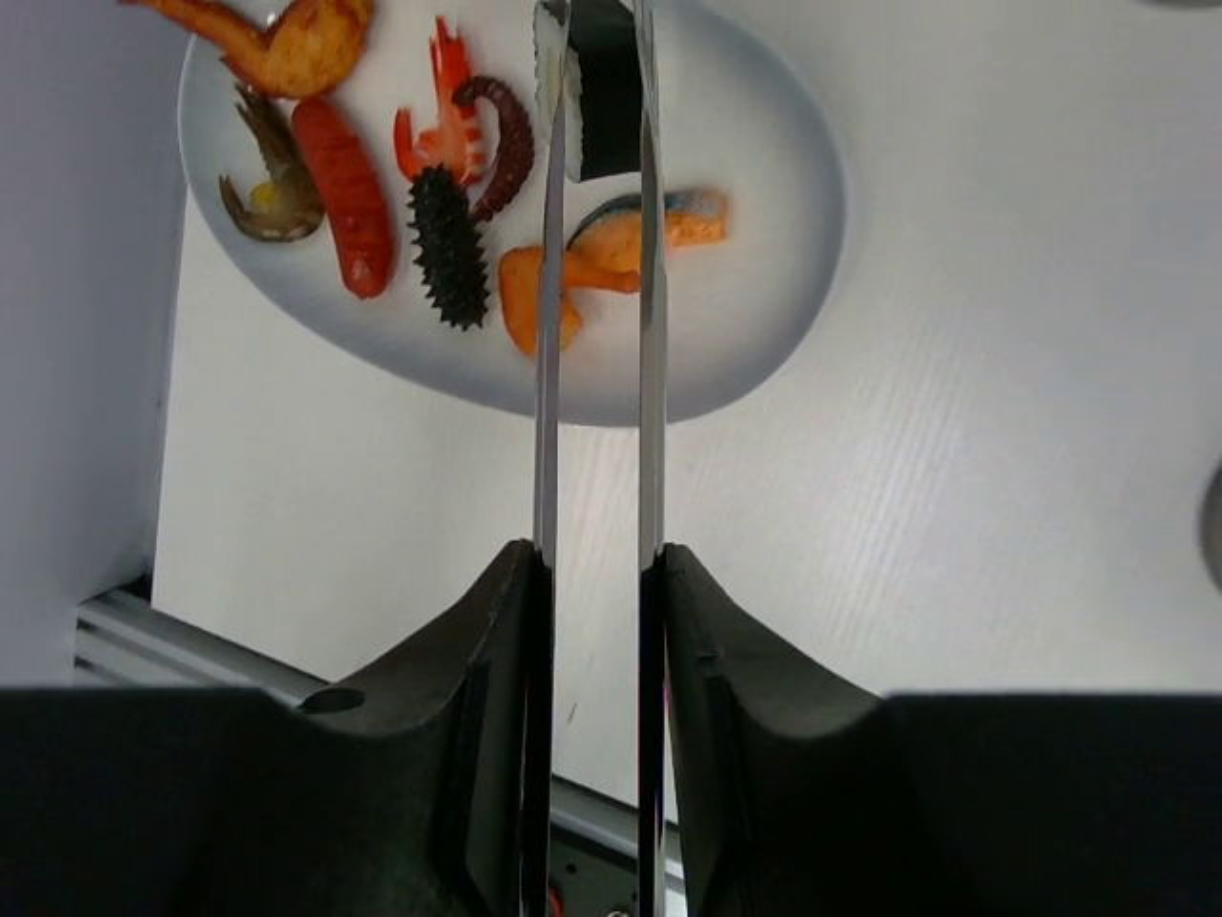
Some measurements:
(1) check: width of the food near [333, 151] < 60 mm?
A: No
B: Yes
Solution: B
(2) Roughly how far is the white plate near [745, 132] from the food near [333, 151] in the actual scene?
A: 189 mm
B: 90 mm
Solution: A
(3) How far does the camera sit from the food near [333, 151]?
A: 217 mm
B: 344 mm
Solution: B
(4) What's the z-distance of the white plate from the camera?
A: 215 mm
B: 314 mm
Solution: B
